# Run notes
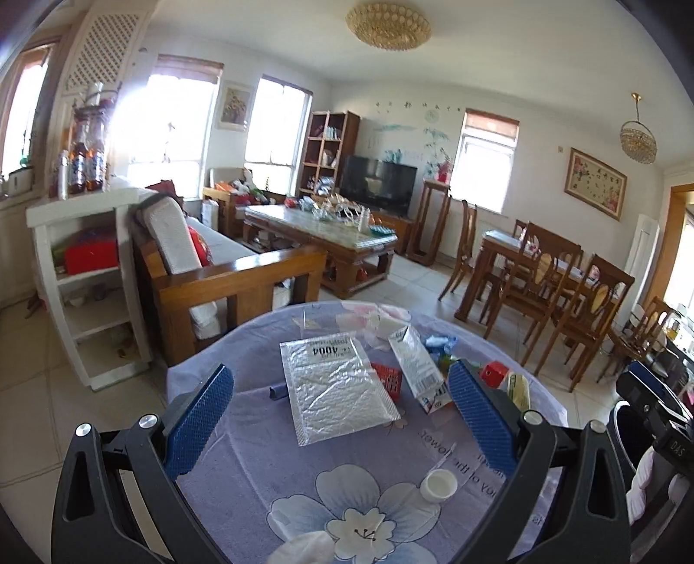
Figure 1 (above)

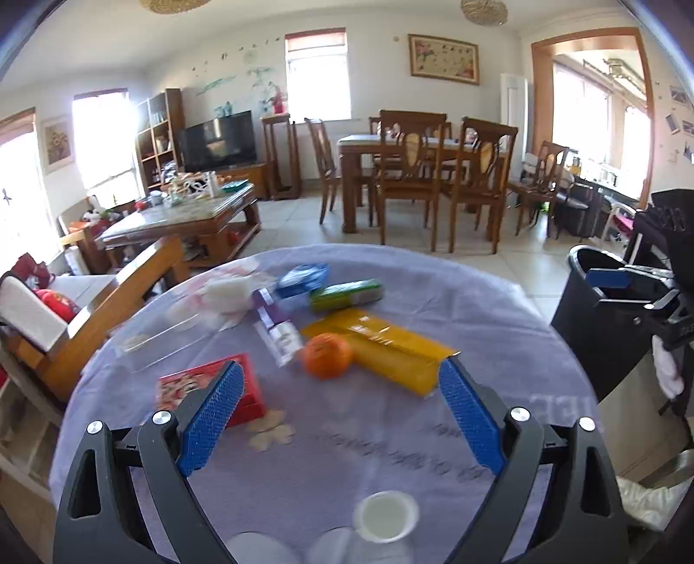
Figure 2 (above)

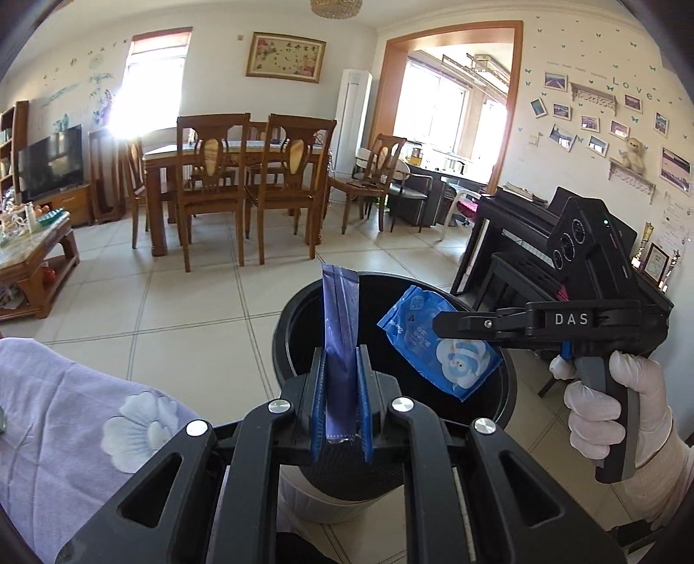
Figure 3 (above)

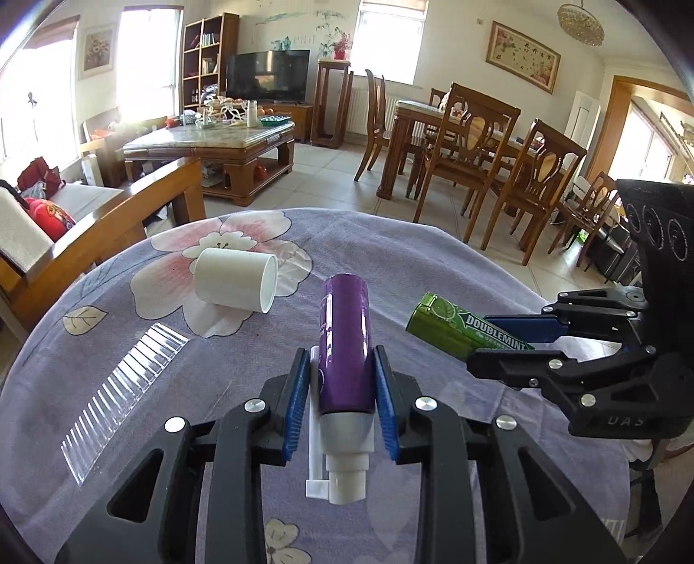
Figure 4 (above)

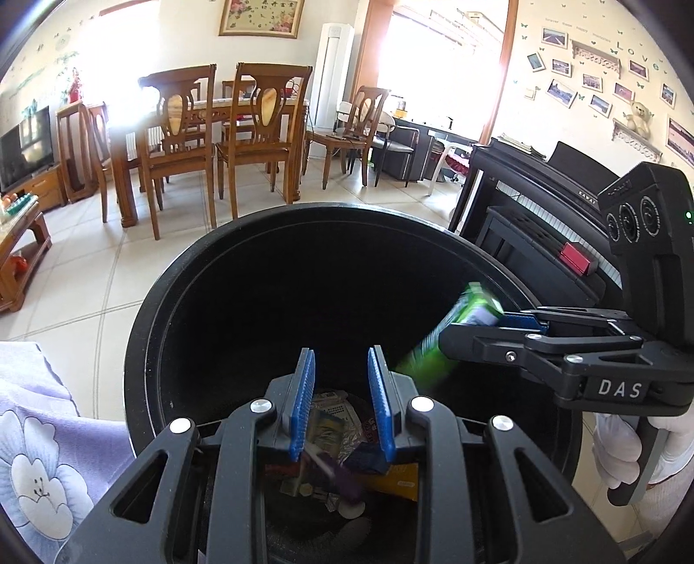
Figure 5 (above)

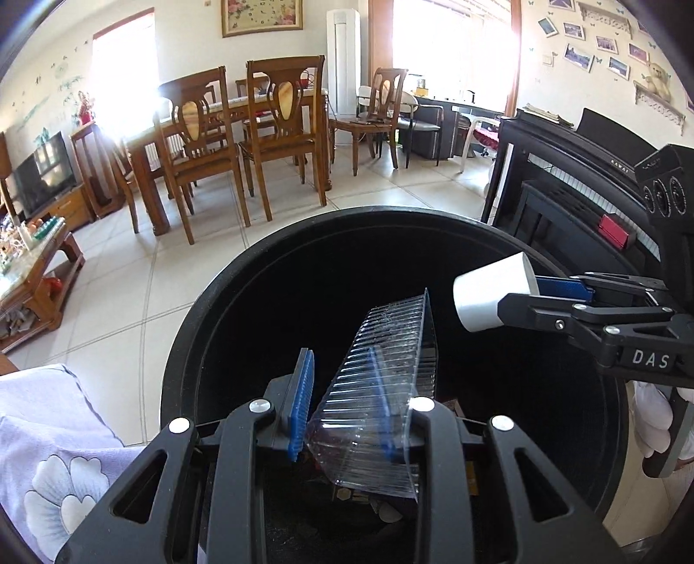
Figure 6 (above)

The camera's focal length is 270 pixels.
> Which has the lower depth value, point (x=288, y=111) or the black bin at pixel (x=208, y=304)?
black bin at pixel (x=208, y=304)
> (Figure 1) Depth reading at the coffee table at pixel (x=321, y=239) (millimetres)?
2074
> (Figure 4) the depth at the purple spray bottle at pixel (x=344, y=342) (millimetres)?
114
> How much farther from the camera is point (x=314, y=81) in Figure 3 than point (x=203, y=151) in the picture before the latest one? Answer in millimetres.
1407
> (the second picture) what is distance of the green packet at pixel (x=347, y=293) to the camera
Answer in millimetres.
287
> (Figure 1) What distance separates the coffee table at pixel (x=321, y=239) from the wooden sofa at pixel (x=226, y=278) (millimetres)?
1250
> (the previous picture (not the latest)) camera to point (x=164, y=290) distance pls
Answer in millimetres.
136
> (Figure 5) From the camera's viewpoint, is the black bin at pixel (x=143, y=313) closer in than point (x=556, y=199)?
Yes.
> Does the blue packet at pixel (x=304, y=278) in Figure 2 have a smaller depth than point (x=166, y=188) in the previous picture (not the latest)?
Yes.
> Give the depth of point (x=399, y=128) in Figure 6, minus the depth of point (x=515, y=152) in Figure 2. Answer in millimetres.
-403
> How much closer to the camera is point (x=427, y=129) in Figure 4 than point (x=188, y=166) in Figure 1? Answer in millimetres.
513
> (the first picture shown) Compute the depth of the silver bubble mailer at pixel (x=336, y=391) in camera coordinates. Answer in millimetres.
274
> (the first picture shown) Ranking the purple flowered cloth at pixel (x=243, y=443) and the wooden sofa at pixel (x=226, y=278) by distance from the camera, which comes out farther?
wooden sofa
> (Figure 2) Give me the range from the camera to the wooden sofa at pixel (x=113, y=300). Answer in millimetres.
653
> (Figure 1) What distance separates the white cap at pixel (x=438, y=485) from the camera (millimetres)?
202
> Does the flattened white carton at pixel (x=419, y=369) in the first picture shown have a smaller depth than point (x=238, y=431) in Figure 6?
No.
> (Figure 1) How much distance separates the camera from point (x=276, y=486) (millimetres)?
190
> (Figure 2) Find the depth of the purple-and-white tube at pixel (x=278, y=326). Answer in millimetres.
259
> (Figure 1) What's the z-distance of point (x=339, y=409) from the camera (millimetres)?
253
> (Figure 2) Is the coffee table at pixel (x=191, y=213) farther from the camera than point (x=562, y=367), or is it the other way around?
coffee table at pixel (x=191, y=213)
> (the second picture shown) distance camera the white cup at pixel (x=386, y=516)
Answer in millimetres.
126
